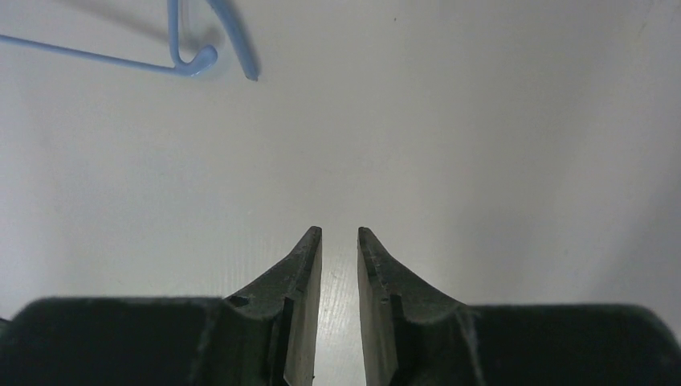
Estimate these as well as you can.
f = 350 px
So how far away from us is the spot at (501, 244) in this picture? Depth: 24.1 cm.
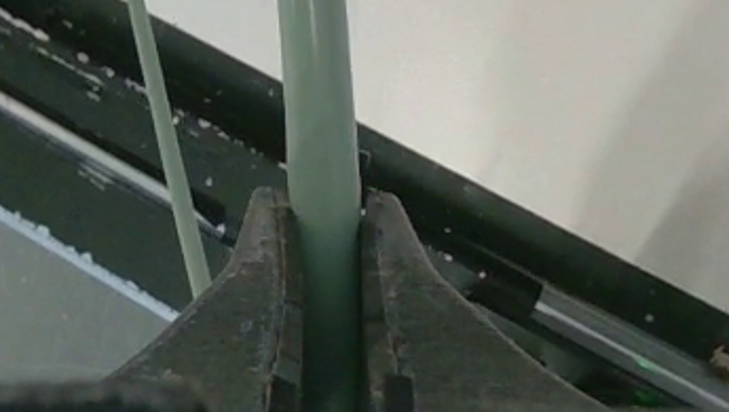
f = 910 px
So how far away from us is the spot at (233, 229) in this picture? Depth: 51.1 cm.
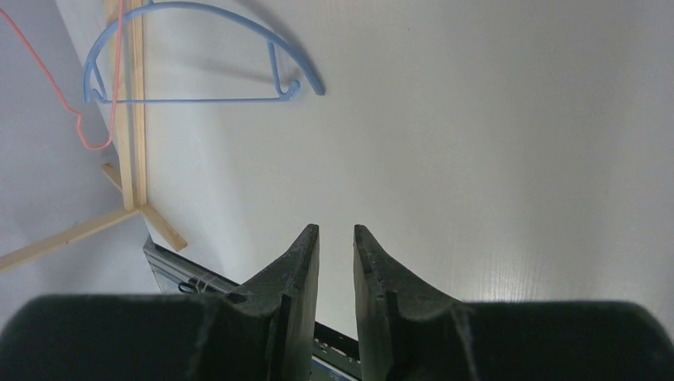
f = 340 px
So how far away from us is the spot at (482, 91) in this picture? Depth: 25.5 cm.
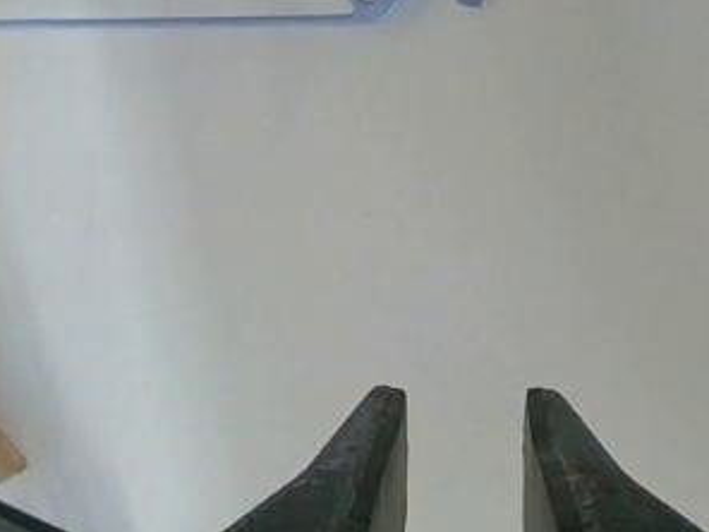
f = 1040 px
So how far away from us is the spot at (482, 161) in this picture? Depth: 39.9 cm.
